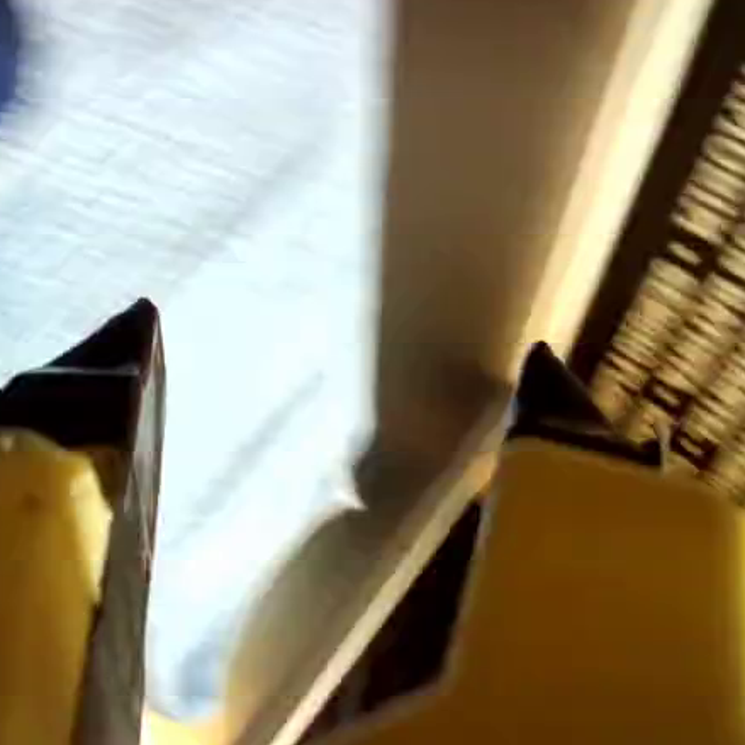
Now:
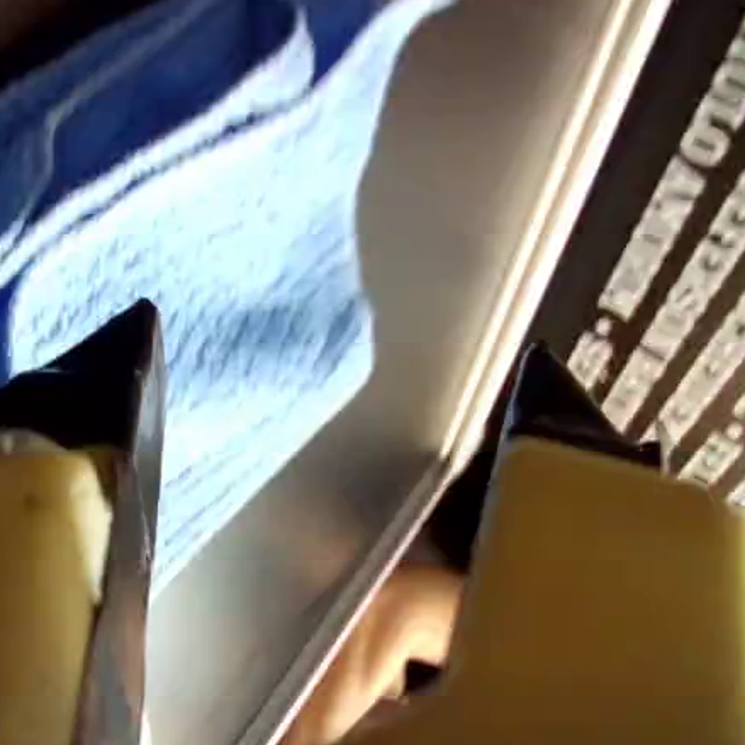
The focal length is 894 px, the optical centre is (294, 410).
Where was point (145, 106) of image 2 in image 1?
out of view
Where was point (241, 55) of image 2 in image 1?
out of view
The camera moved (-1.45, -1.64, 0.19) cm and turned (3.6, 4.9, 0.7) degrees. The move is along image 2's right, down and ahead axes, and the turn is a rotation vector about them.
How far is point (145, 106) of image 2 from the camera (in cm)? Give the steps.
Match in image 1: out of view, so can't triangulate
Estimated depth ≈ 12.5 cm
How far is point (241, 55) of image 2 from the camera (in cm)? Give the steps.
Match in image 1: out of view, so can't triangulate
Estimated depth ≈ 13.4 cm
